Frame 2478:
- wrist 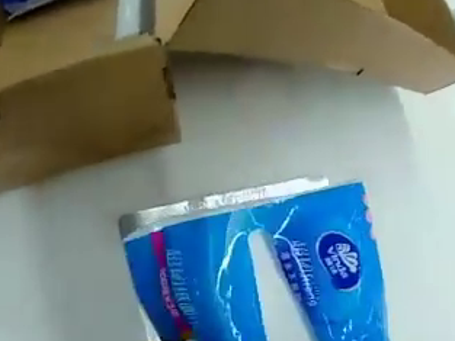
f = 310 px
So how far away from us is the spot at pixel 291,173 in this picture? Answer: ~0.168 metres
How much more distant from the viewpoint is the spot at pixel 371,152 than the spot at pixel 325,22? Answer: ~0.097 metres
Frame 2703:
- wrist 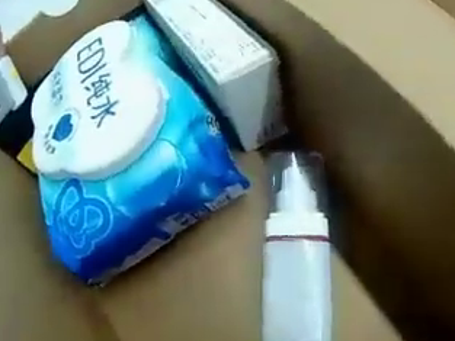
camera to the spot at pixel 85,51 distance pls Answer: ~0.156 metres
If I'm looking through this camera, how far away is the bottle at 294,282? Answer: ~0.113 metres
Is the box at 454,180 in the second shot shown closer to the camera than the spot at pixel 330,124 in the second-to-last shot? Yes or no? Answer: yes
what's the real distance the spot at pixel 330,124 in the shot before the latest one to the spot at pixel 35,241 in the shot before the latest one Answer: ~0.190 metres
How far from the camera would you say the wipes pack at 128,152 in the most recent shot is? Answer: ~0.115 metres
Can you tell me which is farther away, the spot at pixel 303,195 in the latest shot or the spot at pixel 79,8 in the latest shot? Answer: the spot at pixel 79,8 in the latest shot
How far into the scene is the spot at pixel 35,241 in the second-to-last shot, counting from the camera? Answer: ~0.153 metres
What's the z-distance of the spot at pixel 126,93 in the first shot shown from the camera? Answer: ~0.106 metres
